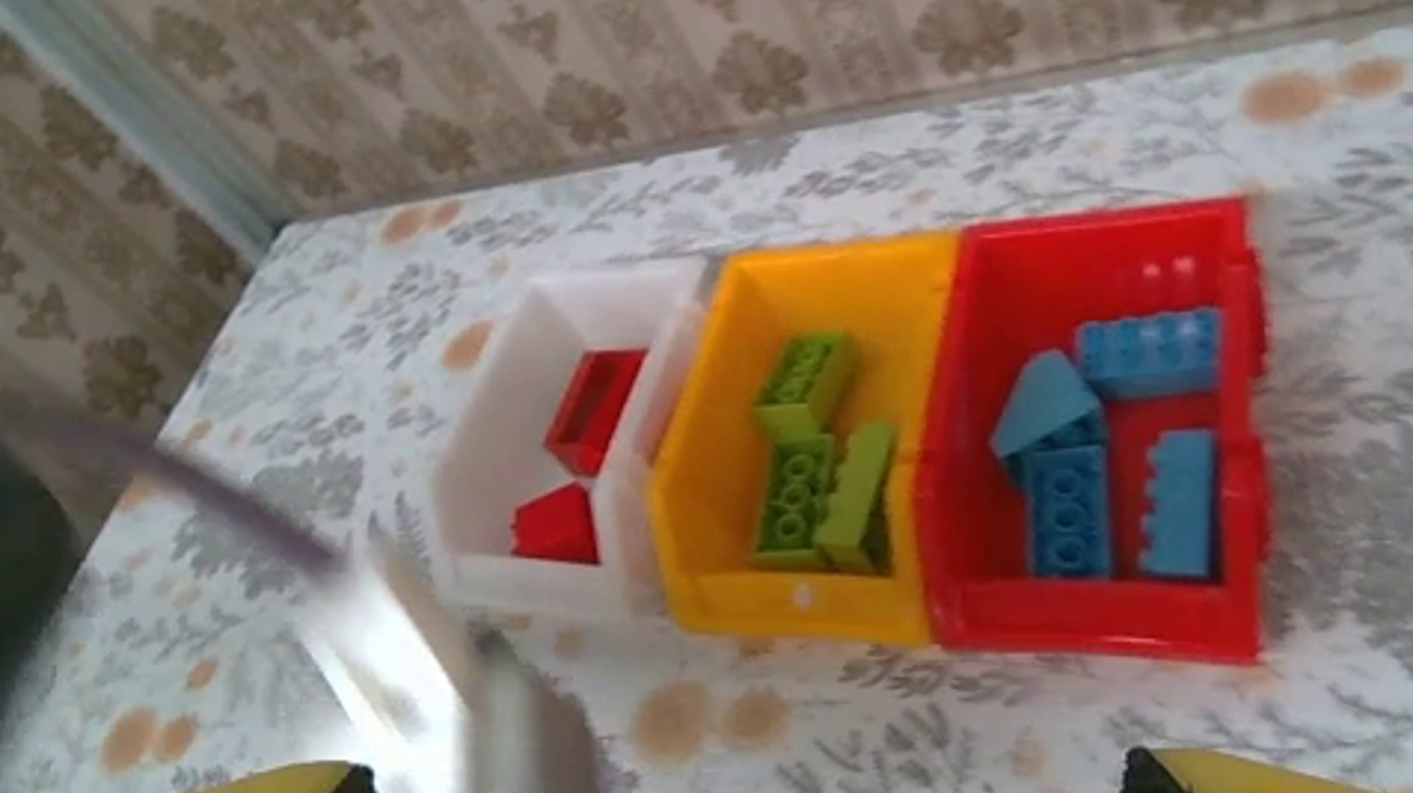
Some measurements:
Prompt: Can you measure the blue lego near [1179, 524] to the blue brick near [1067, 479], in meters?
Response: 0.054m

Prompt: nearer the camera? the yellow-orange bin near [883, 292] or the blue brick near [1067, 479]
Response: the blue brick

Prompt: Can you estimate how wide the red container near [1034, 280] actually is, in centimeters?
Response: 11.9cm

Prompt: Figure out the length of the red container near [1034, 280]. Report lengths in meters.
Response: 0.182m

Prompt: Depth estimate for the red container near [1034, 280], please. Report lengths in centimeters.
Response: 52.2cm

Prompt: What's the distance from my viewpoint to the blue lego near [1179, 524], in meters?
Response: 0.441m

